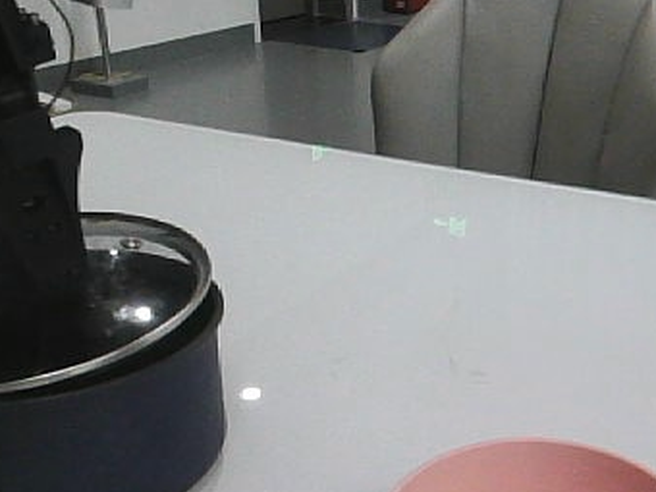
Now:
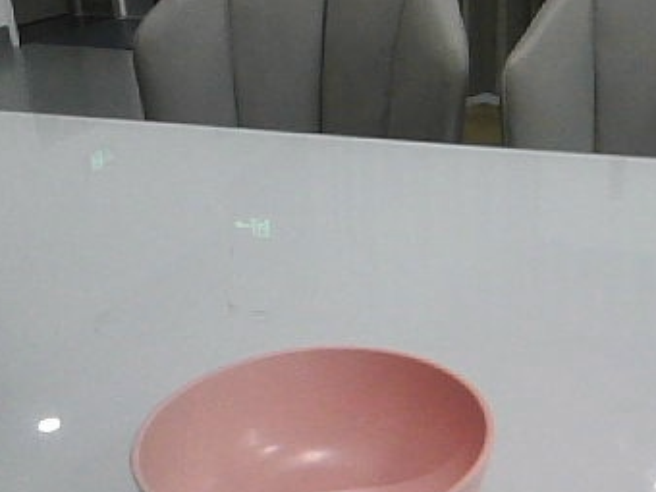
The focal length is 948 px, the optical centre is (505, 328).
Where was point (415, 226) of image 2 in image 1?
[627, 292]
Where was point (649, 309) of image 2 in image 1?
out of view
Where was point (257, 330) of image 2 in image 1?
[473, 392]
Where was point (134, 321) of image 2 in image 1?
[364, 369]
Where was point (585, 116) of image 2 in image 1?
out of view
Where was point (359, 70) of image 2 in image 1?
[578, 107]
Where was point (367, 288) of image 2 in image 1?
[577, 357]
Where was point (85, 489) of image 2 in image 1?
out of view
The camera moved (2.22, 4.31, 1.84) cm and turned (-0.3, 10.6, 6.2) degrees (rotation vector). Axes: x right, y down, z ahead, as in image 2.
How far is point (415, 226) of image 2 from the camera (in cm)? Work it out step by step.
In image 1: (627, 292)
Lens distortion: small
Corrected for the turn = (627, 292) rotated by (0.3, -10.6, -6.2) degrees = (446, 284)
Shift in y = 284 - 226 = 58 px
Pixels from centre = 284 - 328 = -44 px
Depth = (focal length * move down - pixels from centre * move ahead) / shift = (948 * 4.31 - (-44) * 1.84) / 58 = (4085.88 - (-80.96)) / 58 = 4166.84 / 58 = 71.8 cm
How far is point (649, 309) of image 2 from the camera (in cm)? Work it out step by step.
In image 1: out of view, so can't triangulate
Depth by eye: about 60.1 cm
